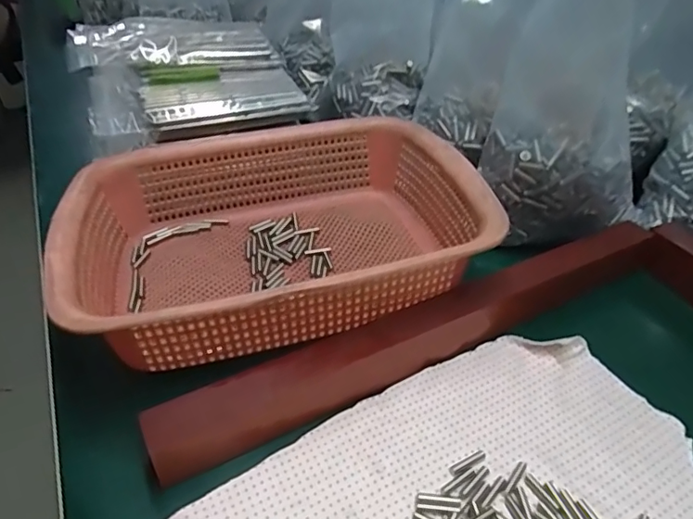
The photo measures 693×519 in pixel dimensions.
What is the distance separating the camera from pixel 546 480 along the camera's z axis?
28.8cm

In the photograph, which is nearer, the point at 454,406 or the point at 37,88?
the point at 454,406

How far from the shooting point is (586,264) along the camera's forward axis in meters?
0.393

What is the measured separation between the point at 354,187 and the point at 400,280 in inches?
7.56

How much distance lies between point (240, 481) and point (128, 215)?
26.4 centimetres

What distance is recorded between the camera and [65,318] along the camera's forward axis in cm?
28.4

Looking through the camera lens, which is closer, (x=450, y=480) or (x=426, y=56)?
(x=450, y=480)

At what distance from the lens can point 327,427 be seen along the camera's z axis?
31.6 centimetres

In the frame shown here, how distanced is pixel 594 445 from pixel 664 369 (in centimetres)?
22.7

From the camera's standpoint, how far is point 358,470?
0.964ft

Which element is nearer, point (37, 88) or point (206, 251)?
point (206, 251)

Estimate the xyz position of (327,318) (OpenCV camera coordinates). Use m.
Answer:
(-0.013, 0.039, 0.341)

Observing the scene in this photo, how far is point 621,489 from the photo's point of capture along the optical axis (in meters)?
0.284

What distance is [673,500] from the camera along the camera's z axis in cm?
28.0

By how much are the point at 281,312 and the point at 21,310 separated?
4.539 ft

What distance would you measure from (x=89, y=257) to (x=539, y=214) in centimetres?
34.5

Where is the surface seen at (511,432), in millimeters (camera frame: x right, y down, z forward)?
(99, 104, 314)

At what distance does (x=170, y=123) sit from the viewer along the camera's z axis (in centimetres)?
44.9

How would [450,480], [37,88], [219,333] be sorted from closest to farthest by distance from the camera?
[450,480] < [219,333] < [37,88]

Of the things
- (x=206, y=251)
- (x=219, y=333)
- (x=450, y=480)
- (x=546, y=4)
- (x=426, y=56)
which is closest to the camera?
(x=450, y=480)

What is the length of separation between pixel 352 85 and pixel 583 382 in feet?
1.222

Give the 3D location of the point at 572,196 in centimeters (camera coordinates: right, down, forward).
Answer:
(17.8, -5.0, 41.0)

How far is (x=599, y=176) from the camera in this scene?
1.314 ft
